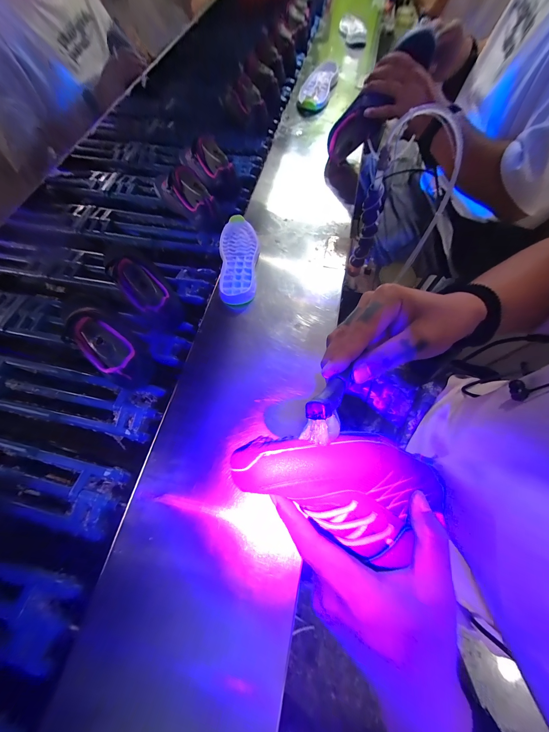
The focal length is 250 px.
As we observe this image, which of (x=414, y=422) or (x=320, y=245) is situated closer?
(x=414, y=422)

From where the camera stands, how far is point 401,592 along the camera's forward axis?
0.162 metres

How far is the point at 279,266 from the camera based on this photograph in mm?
496

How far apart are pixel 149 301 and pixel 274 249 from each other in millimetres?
267

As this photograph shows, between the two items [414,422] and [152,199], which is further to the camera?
[152,199]

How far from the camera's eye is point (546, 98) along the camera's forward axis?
377mm

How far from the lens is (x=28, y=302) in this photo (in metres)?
0.515

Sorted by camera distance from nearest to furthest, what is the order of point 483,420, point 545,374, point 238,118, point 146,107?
point 545,374
point 483,420
point 238,118
point 146,107

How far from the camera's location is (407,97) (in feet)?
1.619

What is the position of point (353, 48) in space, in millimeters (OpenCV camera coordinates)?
(307, -1235, 955)

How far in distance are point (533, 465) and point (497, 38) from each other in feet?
2.953

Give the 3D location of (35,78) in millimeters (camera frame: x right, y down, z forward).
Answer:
(-610, -735, 627)

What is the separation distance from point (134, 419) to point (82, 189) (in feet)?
2.255

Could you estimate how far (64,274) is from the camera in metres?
0.552

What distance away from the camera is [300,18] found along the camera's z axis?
36.86 inches

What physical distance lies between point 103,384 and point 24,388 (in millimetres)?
145

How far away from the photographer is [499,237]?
623 millimetres

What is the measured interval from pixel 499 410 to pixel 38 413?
2.200 feet

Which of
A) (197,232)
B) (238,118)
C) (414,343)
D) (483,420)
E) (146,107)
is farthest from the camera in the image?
(146,107)

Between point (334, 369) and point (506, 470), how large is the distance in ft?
0.621

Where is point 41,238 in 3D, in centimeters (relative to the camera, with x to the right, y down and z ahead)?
(-56.9, -31.1, 60.1)

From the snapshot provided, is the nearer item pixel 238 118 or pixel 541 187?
pixel 541 187

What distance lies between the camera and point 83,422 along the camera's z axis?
421mm
